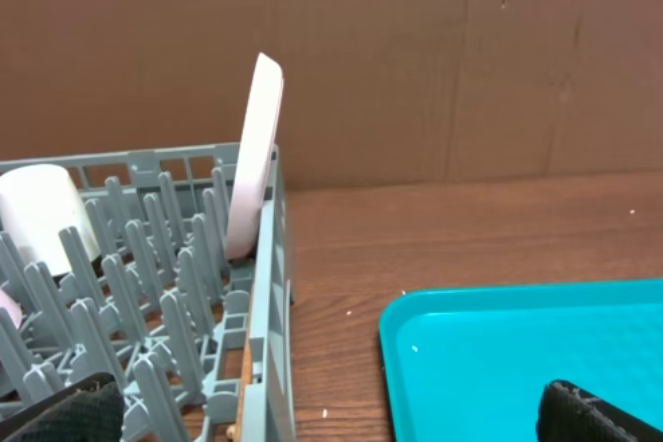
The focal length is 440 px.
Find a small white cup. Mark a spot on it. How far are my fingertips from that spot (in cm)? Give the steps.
Where the fingertips would meet: pixel (328, 397), depth ≈ 9.5 cm
Small white cup: pixel (40, 206), depth ≈ 36.7 cm
Ahead = object depth - fingertip depth = 36.7 - 9.5 = 27.2 cm
Right of the fingertips ≈ -24.7 cm
Down from the fingertips ≈ -6.5 cm
Total distance = sqrt(ahead^2 + right^2 + down^2) = sqrt(27.2^2 + (-24.7)^2 + (-6.5)^2) = 37.3 cm
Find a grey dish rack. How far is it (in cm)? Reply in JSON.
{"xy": [85, 335], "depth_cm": 25.8}
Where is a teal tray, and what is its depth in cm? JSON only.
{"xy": [651, 341], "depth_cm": 33.0}
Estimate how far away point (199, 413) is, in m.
0.29
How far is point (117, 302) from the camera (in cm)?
31.1
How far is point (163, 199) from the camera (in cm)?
49.8
